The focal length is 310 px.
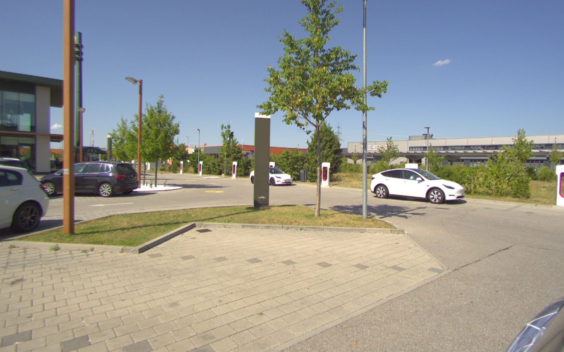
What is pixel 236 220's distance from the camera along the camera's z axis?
8088 millimetres

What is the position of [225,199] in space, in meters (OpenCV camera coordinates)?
(-2.40, 0.96, 13.18)

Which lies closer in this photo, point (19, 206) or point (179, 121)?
point (19, 206)

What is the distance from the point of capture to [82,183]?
45.7 feet

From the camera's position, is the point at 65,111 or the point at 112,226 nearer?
the point at 65,111

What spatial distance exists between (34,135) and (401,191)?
3514 centimetres

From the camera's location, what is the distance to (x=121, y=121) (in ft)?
85.9

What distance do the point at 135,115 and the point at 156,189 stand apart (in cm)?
570

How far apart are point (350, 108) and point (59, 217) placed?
8.46 metres

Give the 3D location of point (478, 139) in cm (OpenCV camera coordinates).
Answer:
(4583, -828, 7209)

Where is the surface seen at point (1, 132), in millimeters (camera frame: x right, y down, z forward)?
(-25741, -3883, 28948)

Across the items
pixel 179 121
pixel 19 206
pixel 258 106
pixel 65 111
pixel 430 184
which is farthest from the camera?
pixel 179 121

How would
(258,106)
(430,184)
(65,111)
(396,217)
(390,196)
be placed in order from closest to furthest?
(65,111)
(258,106)
(396,217)
(430,184)
(390,196)

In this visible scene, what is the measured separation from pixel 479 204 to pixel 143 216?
14.0 m

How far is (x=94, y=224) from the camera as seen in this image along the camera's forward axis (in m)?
7.44

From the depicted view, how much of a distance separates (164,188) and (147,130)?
4.32 metres

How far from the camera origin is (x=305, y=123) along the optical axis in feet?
28.8

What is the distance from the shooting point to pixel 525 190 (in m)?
16.0

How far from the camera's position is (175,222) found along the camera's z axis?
788cm

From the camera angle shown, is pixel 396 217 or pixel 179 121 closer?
pixel 396 217

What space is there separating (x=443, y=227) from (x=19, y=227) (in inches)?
383

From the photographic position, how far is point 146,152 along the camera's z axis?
17816 mm

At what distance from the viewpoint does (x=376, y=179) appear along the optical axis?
56.3 ft
